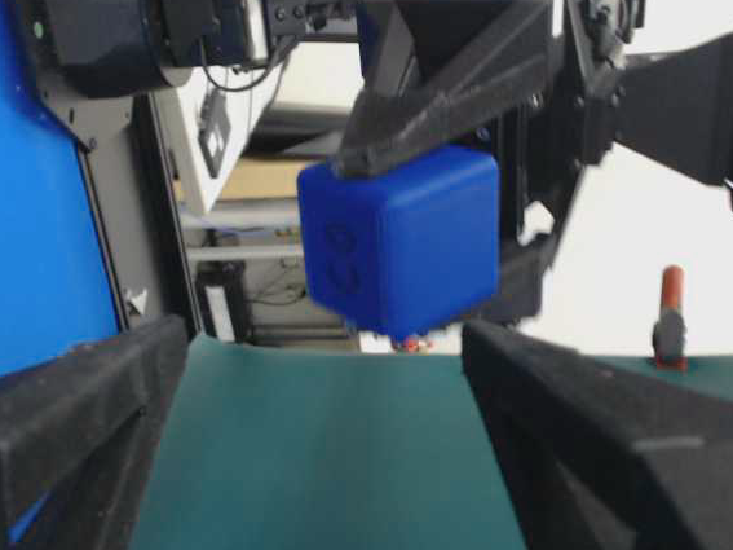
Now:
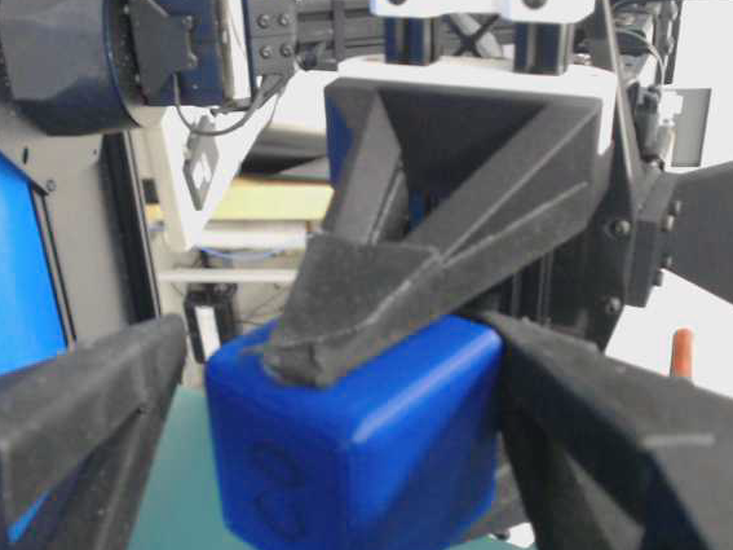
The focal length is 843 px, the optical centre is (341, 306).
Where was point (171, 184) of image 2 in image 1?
[188, 153]
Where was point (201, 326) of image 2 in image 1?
[211, 305]
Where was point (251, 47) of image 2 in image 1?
[267, 10]
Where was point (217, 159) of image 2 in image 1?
[229, 129]
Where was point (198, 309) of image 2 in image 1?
[208, 289]
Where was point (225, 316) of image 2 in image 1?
[235, 295]
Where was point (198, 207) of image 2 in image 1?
[213, 175]
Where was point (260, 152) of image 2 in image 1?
[262, 131]
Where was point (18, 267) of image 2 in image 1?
[68, 217]
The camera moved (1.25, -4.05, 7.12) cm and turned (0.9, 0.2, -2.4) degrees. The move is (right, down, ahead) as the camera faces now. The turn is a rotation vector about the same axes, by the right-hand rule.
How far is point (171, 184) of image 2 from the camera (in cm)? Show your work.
Same point in image 1: (188, 153)
Lens distortion: small
Corrected for the turn = (188, 153) rotated by (-0.9, -0.2, 2.4) degrees = (192, 160)
Disparity in y = 160 - 184 = -24 px
Pixels from centre = 160 - 306 = -146 px
Depth = (focal length * move down - pixels from centre * move ahead) / disparity = (843 * (-4.05) - (-146) * 7.12) / (-24) = (-3414.15 - (-1039.52)) / (-24) = -2374.63 / (-24) = 98.9 cm
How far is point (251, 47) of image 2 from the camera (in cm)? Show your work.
Same point in image 1: (267, 10)
Lens distortion: small
Corrected for the turn = (267, 10) rotated by (-0.9, -0.2, 2.4) degrees = (277, 22)
Disparity in x = 277 - 251 = 26 px
Pixels from centre = 277 - 341 = -64 px
Depth = (focal length * move right - pixels from centre * move ahead) / disparity = (843 * 1.25 - (-64) * 7.12) / 26 = (1053.75 - (-455.68)) / 26 = 1509.43 / 26 = 58.1 cm
